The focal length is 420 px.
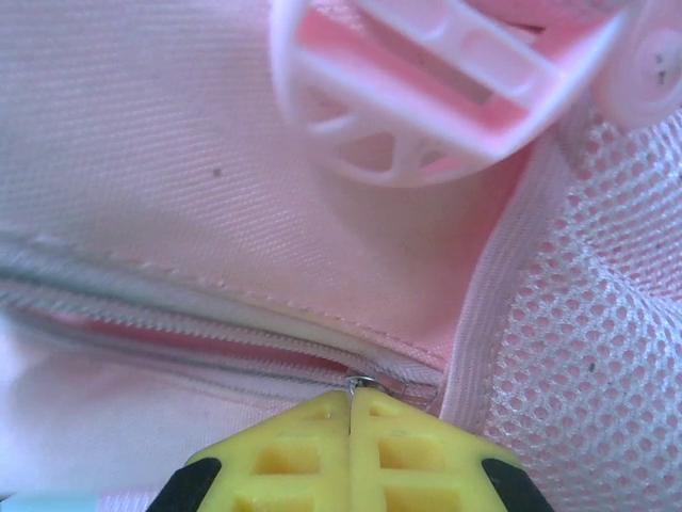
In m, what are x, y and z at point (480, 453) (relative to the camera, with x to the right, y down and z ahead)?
(0.021, 0.029, 0.064)

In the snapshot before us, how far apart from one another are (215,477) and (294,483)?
1.1 centimetres

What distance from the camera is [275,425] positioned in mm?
74

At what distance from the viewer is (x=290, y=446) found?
70 millimetres

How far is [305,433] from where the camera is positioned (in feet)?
0.235

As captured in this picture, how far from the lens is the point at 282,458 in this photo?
0.071 metres

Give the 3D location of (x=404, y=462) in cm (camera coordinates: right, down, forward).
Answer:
(1.1, 3.4, 7.2)

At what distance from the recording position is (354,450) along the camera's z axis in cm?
6.5

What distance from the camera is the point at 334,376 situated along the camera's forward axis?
0.115 m

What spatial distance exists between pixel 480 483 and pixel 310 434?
28mm

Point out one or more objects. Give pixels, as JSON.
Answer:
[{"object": "pale plastic buckle", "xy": [427, 96]}]

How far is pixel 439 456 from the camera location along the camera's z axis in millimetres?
68

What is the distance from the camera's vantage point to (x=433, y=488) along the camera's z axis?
5.7cm

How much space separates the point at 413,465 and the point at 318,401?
0.073 feet
